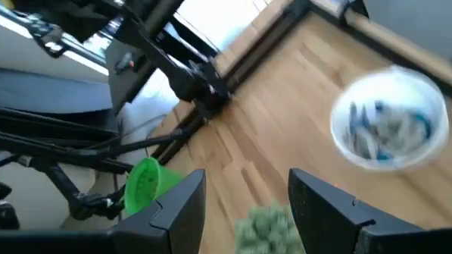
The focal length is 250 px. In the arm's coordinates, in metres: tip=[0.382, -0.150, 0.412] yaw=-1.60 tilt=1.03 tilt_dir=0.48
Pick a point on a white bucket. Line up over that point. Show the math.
White bucket: pixel (398, 86)
Going straight down, the gripper lands at: (398, 240)
Offset right in the image ~ 0.074 m
Offset up in the image ~ 0.213 m
Image right, in the arm's axes = (cos(yaw), sin(yaw)) = (cos(-1.60), sin(-1.60)) = (-0.029, -1.000)
Image up, in the arm's axes = (-sin(yaw), cos(yaw)) = (1.000, -0.029)
Move = offset right * image right + offset up * image up = 0.074 * (-0.029, -1.000) + 0.213 * (1.000, -0.029) = (0.211, -0.080) m
New position = tip + move = (0.382, -0.150) + (0.211, -0.080) = (0.593, -0.230) m
Length of the move = sqrt(0.211**2 + (-0.080)**2) = 0.226 m
Lined up to begin with (within 0.02 m)? 0.226 >= 0.02, so no
